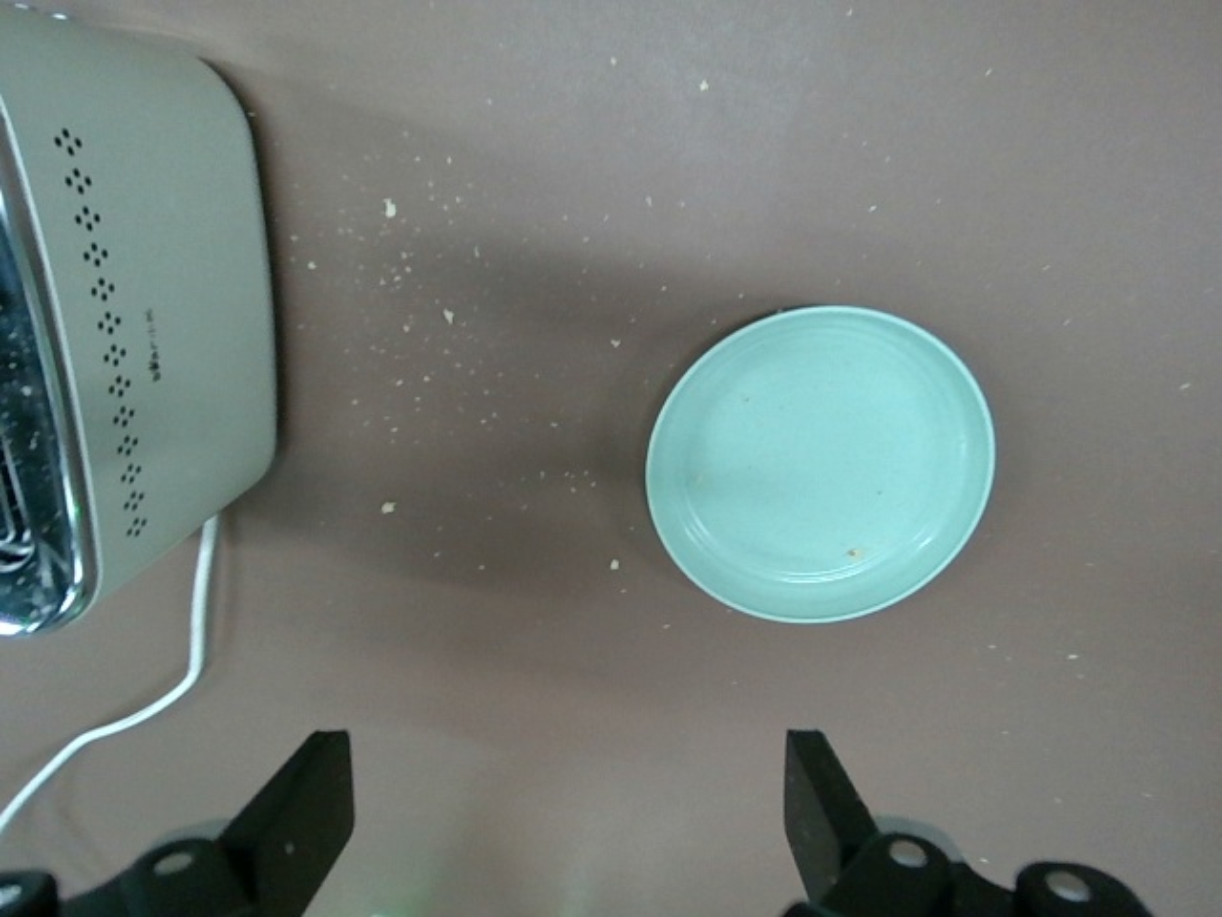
**Question:** Does the mint-green plate measure less than 0.1 m from side to side?
A. Yes
B. No
**Answer:** B

